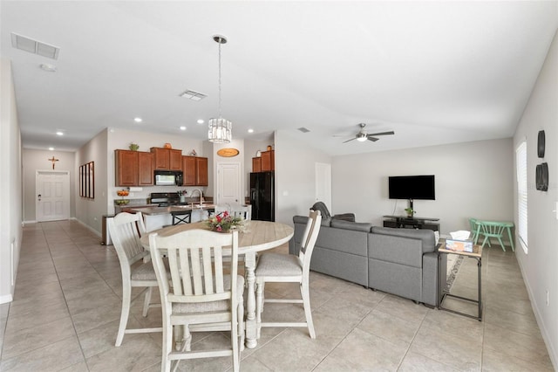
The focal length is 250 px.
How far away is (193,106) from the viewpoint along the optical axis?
4.35m

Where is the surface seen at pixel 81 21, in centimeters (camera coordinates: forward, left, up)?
(213, 168, 140)

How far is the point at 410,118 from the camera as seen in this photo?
4.50 meters

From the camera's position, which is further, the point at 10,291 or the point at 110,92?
the point at 110,92

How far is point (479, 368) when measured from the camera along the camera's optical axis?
1.81 metres

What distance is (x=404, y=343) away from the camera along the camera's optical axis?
6.86 ft

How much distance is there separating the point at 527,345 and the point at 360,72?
2880 millimetres

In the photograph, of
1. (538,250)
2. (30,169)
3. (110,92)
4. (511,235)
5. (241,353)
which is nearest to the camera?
(241,353)

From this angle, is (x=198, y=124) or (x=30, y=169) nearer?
(x=198, y=124)

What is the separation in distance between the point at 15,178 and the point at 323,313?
15.6ft

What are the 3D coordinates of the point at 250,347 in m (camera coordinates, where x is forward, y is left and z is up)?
(2.02, 0.23, -1.30)

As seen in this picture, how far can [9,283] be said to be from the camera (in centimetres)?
286

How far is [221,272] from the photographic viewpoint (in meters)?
1.62

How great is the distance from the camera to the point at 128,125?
5.66 metres

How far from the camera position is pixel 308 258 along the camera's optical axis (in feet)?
7.38

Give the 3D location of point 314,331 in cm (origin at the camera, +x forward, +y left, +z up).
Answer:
(221, -31, -128)

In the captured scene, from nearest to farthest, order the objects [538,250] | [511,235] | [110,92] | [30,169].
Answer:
[538,250], [110,92], [511,235], [30,169]

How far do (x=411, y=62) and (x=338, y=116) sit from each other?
8.14 feet

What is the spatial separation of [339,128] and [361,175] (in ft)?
7.40

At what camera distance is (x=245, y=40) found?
7.50 ft

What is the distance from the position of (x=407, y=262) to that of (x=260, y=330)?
1784 mm

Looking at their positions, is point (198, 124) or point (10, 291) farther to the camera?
point (198, 124)

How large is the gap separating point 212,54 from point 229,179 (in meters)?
4.85
